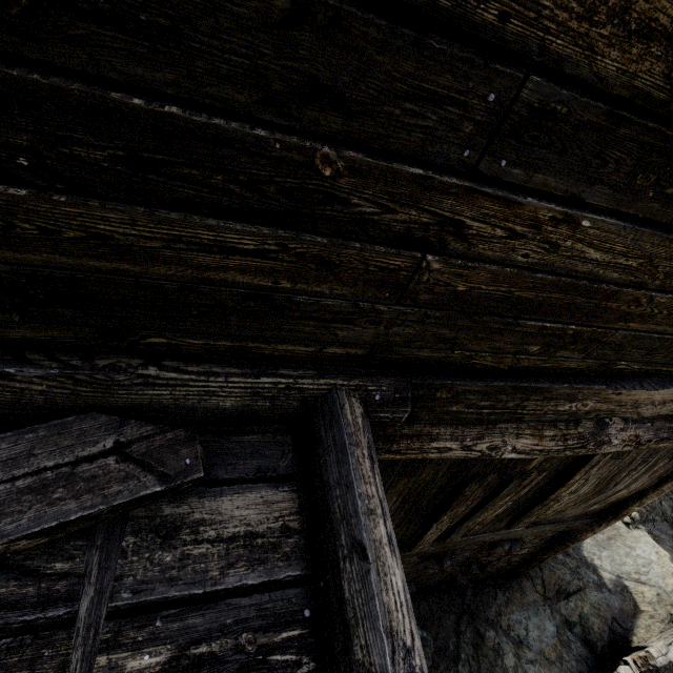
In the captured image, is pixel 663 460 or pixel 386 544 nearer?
pixel 386 544

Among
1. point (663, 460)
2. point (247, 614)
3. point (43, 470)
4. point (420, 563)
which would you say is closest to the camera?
point (43, 470)

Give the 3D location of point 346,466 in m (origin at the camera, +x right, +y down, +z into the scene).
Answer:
(0.05, 0.61, 1.59)

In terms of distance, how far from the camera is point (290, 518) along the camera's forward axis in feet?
5.14

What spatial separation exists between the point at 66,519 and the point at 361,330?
1.34m

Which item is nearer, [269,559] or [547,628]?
[269,559]

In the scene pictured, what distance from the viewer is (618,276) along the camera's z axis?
163 cm

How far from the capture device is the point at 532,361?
7.09 feet

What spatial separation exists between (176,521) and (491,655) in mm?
7379

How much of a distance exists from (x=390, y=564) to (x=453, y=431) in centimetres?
121

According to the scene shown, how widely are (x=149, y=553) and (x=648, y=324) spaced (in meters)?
2.86

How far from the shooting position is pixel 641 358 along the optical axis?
2.36 meters

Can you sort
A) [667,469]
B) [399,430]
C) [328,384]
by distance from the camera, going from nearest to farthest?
[328,384] → [399,430] → [667,469]

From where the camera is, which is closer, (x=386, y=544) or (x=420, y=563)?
(x=386, y=544)

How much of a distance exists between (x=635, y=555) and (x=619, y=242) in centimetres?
1048

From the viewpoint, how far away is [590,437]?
271 centimetres

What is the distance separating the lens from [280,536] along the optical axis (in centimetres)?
151

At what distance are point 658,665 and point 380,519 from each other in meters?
8.51

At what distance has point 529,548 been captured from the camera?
5.71m

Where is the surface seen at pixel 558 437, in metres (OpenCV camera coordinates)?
(1.74, 0.80, 2.64)

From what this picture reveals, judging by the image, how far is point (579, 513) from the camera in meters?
4.76

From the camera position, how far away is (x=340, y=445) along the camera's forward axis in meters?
1.65

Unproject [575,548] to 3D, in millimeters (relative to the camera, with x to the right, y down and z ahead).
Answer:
(5468, 4843, 7691)
